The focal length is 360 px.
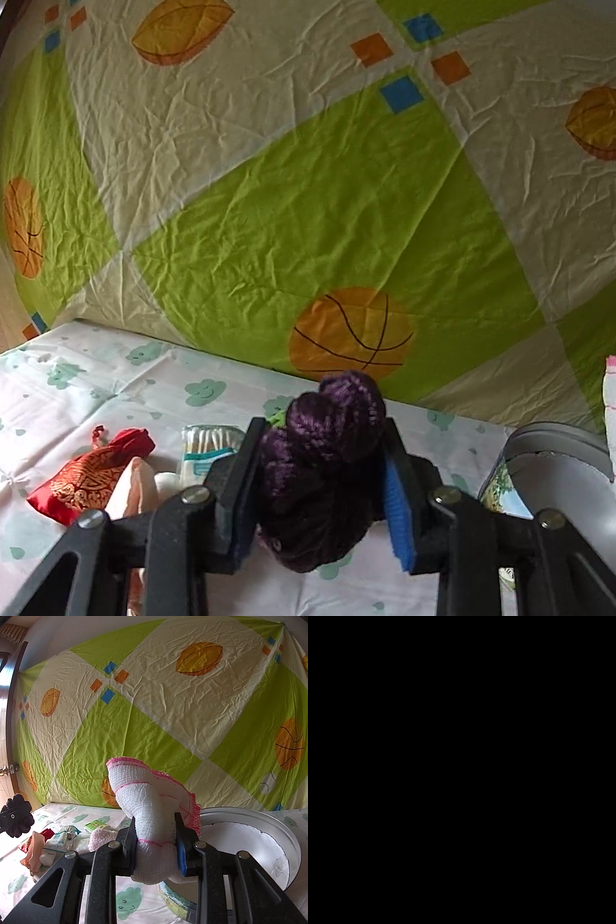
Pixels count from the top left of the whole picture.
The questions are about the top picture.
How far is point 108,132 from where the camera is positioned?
38.2 cm

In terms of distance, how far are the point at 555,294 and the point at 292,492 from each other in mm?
424

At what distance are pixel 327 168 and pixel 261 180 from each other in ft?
0.243

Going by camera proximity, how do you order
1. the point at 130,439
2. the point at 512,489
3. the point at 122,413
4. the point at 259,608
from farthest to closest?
the point at 122,413
the point at 130,439
the point at 512,489
the point at 259,608

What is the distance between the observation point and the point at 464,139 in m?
0.333

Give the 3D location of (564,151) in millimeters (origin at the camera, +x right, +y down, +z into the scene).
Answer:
(301, -197, 313)

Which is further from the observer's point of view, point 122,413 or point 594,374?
point 594,374

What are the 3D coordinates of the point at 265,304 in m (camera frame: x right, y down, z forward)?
(-0.051, -0.005, 0.423)

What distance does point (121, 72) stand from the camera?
0.356 meters

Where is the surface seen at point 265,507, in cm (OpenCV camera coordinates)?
(-1.2, 5.3, 8.5)

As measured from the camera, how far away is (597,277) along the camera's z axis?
1.134 feet

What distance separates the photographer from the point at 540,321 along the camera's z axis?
1.258ft

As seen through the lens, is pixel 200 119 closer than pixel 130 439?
No

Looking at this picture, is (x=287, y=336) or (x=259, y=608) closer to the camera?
(x=259, y=608)

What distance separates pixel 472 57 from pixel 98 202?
0.504 meters

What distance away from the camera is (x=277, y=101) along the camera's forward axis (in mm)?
351

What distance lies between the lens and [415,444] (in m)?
0.382

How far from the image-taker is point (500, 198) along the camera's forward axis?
1.129ft

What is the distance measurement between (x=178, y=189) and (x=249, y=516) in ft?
1.308

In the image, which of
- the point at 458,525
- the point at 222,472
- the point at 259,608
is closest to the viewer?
the point at 458,525

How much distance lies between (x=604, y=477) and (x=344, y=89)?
58.0 centimetres

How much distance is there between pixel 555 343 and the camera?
39.9 centimetres
